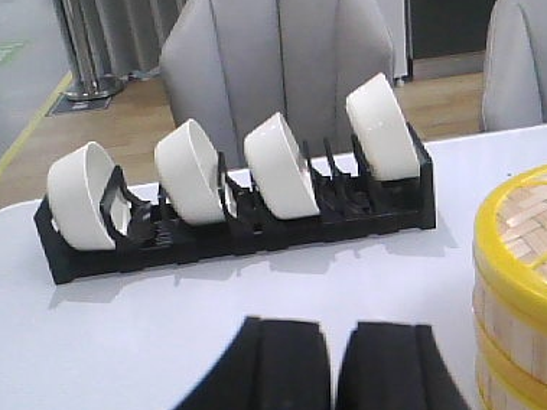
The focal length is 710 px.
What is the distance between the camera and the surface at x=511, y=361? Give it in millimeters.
435 millimeters
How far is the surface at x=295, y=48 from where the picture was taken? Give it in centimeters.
157.4 centimeters
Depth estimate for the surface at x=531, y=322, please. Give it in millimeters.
403 millimeters
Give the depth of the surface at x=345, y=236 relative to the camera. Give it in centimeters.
74.9 centimeters
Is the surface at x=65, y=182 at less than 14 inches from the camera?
nope
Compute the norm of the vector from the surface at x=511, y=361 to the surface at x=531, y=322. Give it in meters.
0.044 meters
